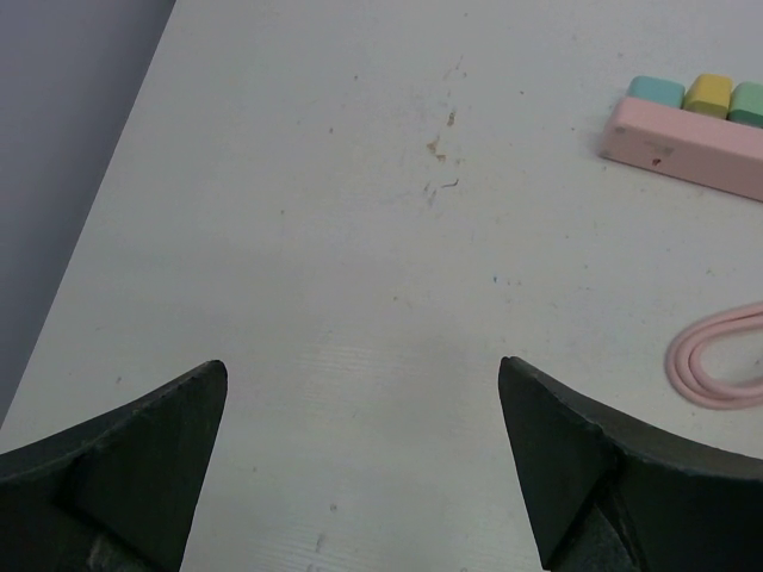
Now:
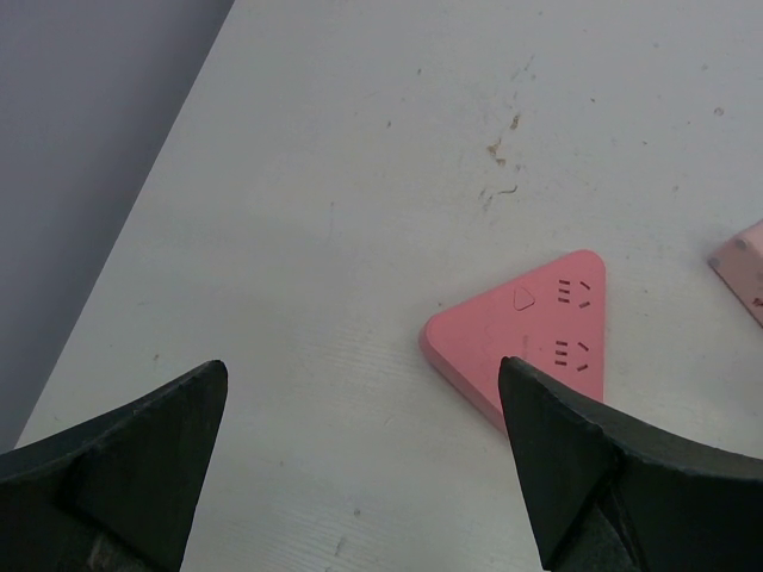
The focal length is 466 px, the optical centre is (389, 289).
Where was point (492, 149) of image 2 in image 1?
[432, 146]
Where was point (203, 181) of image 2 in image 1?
[150, 200]
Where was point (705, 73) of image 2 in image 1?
[620, 62]
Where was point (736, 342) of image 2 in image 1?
[669, 306]
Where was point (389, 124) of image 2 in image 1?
[331, 130]
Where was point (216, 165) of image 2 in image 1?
[162, 183]
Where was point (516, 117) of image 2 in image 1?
[452, 114]
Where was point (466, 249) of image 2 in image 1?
[416, 244]
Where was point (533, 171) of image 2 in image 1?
[472, 163]
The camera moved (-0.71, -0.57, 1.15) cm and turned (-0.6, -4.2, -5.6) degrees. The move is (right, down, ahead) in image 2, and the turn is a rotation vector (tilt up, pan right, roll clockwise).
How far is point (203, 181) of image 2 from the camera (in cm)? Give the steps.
Same point in image 1: (150, 200)
Lens distortion: small
Corrected for the turn = (150, 200) rotated by (0.6, 4.2, 5.6) degrees = (201, 177)
Parallax in y = 177 - 181 = -4 px, too small to triangulate
Estimated depth: about 41.0 cm
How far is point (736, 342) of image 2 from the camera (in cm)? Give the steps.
Same point in image 1: (669, 306)
Lens distortion: small
Corrected for the turn = (669, 306) rotated by (0.6, 4.2, 5.6) degrees = (714, 332)
Parallax in x = 714 - 736 = -22 px
Pixels from centre = 714 - 389 = 325 px
Depth = (focal length * move right - pixels from centre * move ahead) / parallax = (466 * (-0.71) - 325 * 1.15) / (-22) = (-330.86 - 373.75) / (-22) = -704.61 / (-22) = 32.0 cm
